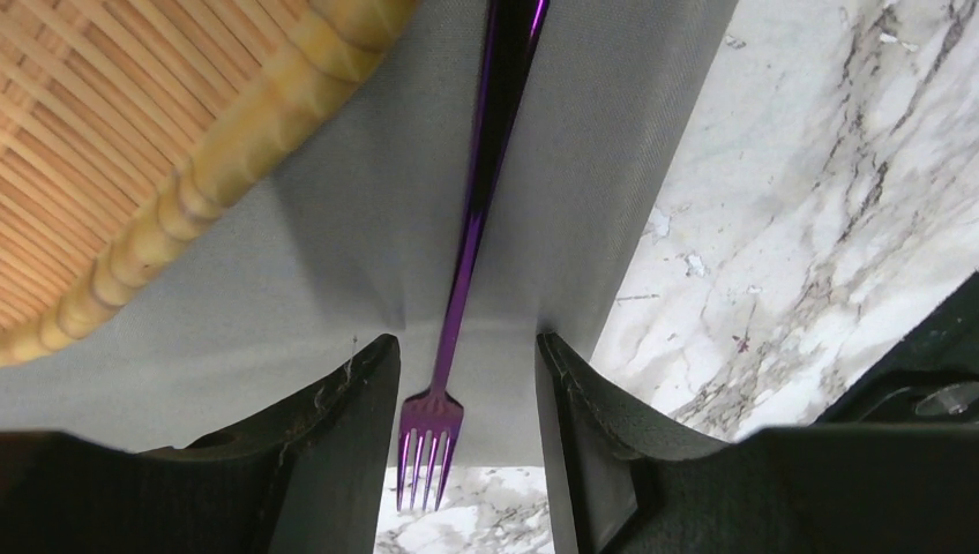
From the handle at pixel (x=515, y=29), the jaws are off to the left as seen in the photo.
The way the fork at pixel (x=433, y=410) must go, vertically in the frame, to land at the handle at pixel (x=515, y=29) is up.
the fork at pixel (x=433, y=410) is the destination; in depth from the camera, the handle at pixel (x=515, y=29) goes farther
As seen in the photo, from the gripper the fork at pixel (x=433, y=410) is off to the left.
